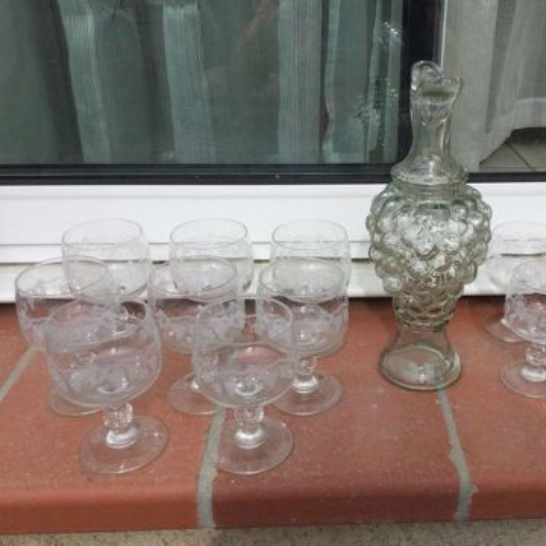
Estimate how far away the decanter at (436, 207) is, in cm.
62.7
